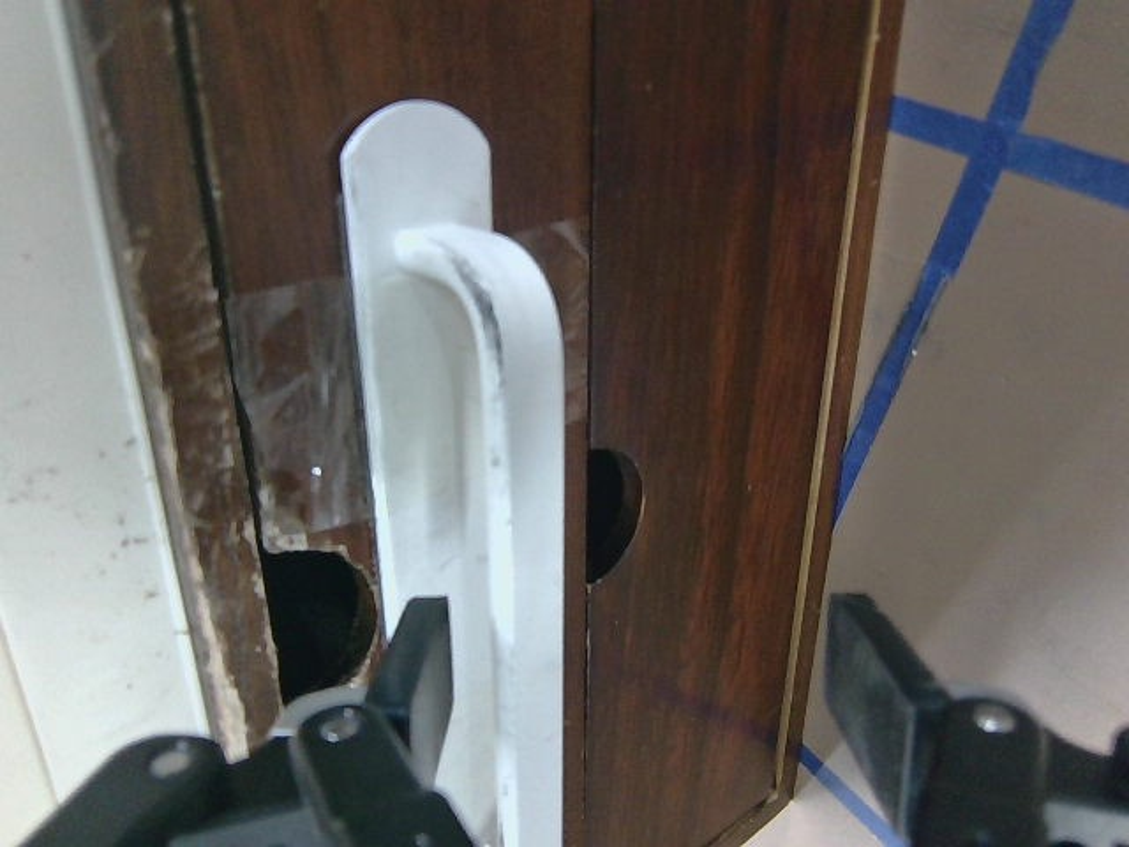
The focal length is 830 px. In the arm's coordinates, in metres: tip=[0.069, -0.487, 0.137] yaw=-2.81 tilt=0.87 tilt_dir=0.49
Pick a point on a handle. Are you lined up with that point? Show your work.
Handle: pixel (461, 344)
Spot straight below the gripper: (978, 449)
Offset right in the picture ~ -0.023 m
Offset up in the picture ~ 0.055 m
Picture right, in the arm's axes = (cos(yaw), sin(yaw)) = (cos(-2.81), sin(-2.81)) = (-0.946, -0.326)
Picture up, in the arm's axes = (-sin(yaw), cos(yaw)) = (0.326, -0.946)
Move = offset right * picture right + offset up * picture up = -0.023 * (-0.946, -0.326) + 0.055 * (0.326, -0.946) = (0.040, -0.045) m
Target = tip + move = (0.069, -0.487) + (0.040, -0.045) = (0.109, -0.532) m
Distance to move = sqrt(0.040**2 + (-0.045)**2) = 0.060 m
Lined up (within 0.02 m)? 0.060 >= 0.02, so no
